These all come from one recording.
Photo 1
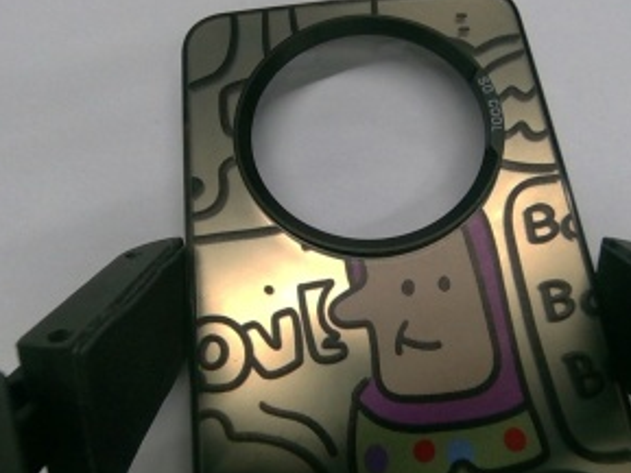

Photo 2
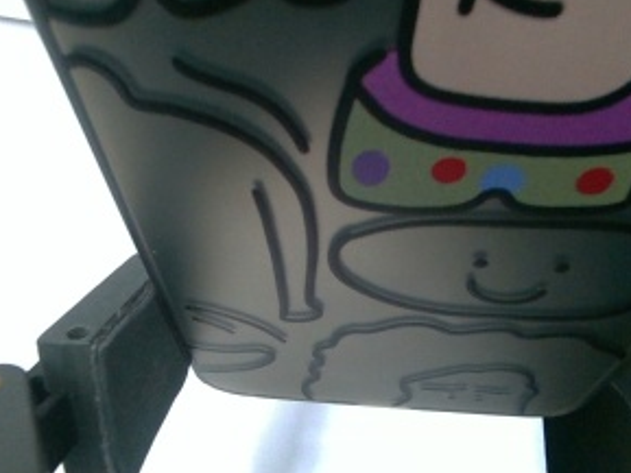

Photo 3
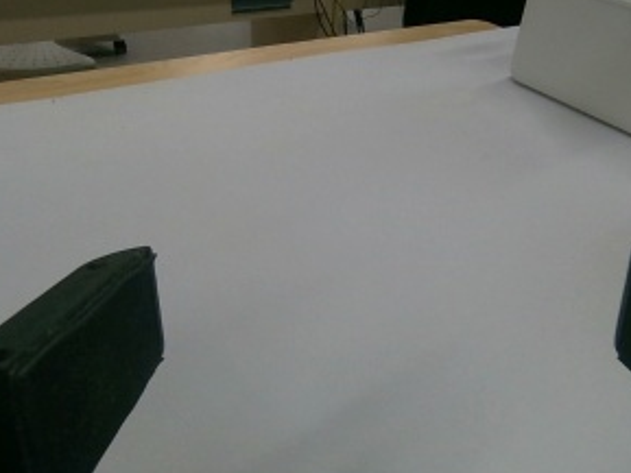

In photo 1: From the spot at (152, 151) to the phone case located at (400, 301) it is 3 inches.
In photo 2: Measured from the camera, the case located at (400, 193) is 2 inches away.
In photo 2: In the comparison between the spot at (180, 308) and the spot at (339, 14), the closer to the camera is the spot at (339, 14).
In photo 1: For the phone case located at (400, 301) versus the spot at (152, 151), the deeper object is the spot at (152, 151).
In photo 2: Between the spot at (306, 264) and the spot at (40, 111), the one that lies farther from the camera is the spot at (40, 111).
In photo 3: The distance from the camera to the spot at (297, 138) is 13 inches.
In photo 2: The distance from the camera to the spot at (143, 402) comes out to 3 inches.
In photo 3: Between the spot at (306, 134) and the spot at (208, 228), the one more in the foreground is the spot at (208, 228).
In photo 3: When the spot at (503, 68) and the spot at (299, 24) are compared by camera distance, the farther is the spot at (299, 24).
